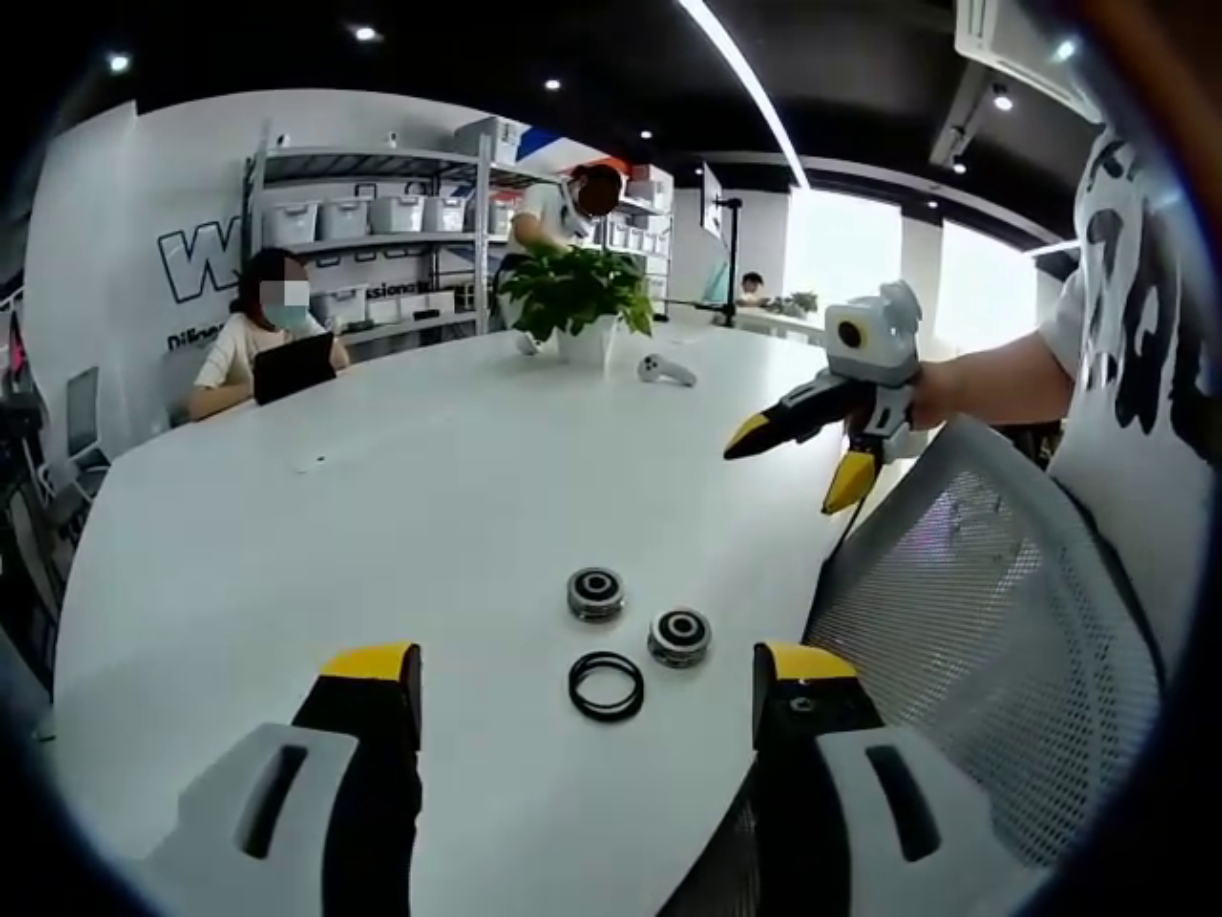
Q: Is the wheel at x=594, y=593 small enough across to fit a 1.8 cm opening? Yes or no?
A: No.
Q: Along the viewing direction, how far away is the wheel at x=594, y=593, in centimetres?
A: 27.9 cm.
